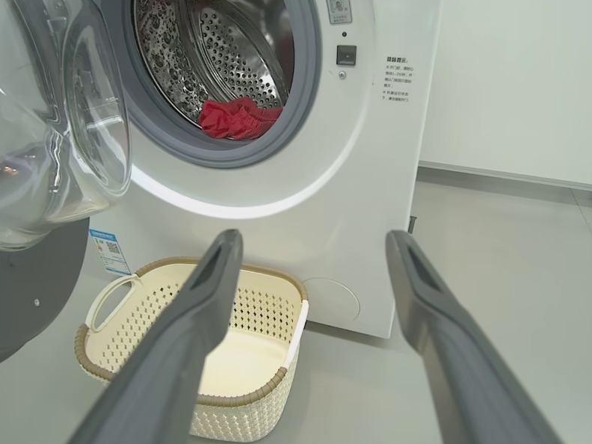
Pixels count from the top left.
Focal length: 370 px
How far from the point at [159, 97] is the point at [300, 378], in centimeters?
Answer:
Estimated: 48.1 cm.
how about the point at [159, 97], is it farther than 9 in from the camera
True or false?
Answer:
True.
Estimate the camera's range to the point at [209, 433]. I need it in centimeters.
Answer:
About 46.6 cm from the camera.
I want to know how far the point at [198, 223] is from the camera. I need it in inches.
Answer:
The point at [198, 223] sits about 22.4 in away.
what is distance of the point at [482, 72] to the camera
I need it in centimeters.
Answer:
Roughly 84.2 cm from the viewpoint.
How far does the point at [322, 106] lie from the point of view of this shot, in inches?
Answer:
I'd estimate 16.7 in.
